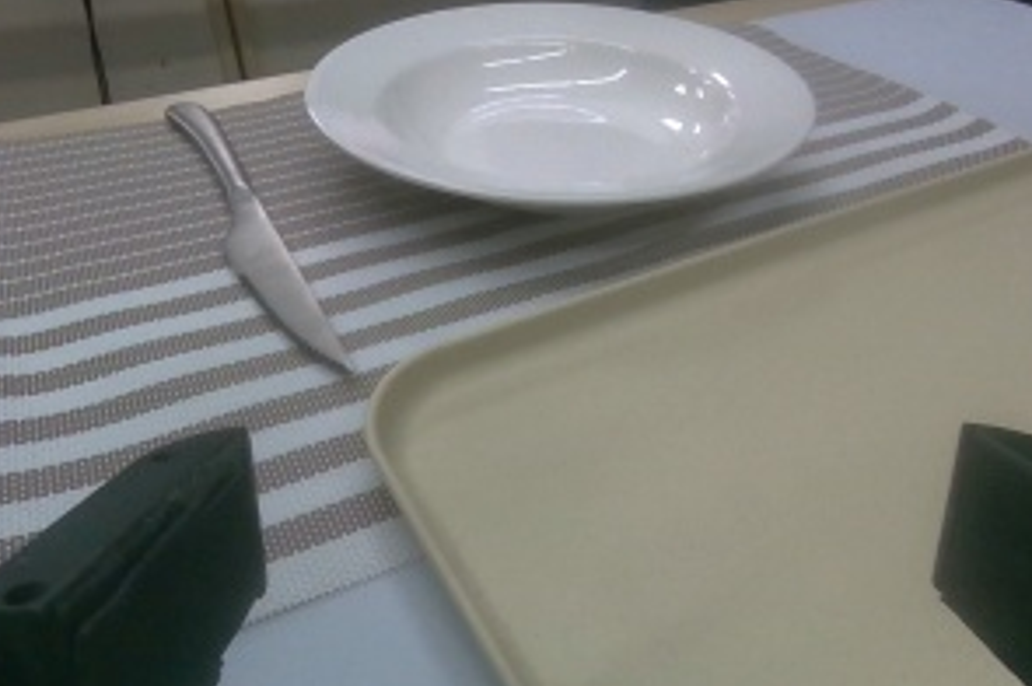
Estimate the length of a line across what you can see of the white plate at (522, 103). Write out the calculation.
True size ~ 20.3 cm
Opposite edges: (309, 106), (813, 106)
Size in the image = 813 - 309 = 504 px
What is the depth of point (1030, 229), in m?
0.30
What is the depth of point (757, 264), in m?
0.27
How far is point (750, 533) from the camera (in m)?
0.19
